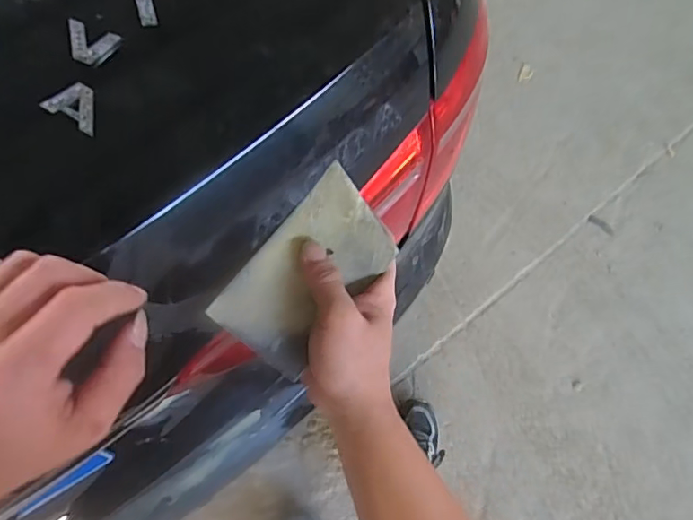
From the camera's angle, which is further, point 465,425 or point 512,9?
point 512,9

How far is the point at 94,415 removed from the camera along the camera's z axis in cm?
24.5

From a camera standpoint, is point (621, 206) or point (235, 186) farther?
point (621, 206)

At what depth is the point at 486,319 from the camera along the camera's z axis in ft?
4.309

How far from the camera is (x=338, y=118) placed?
13.45 inches

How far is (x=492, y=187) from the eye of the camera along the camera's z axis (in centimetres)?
140.4

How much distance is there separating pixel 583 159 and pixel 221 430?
4.039 feet

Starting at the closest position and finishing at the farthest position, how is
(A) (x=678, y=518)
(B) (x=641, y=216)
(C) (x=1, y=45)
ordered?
1. (C) (x=1, y=45)
2. (A) (x=678, y=518)
3. (B) (x=641, y=216)

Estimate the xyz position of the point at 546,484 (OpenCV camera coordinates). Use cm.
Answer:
(46.2, 52.0, 121.0)

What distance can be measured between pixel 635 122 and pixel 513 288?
606 millimetres

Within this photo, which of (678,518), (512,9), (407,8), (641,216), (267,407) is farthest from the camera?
(512,9)

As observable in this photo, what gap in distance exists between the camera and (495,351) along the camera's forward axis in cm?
129.0

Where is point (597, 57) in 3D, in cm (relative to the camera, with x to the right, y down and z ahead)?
(73.8, -59.6, 153.9)

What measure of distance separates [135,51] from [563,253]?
126.6 centimetres

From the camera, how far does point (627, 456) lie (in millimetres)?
1238

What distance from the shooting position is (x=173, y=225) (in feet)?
0.988

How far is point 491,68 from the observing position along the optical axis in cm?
150.5

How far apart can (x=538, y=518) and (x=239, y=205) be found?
3.882ft

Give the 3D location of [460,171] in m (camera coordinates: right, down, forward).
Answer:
(0.304, -0.235, 1.391)

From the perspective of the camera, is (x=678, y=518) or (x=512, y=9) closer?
(x=678, y=518)

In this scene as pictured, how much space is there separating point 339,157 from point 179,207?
115 millimetres

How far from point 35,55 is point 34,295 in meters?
0.150

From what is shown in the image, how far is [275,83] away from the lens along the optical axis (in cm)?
32.1
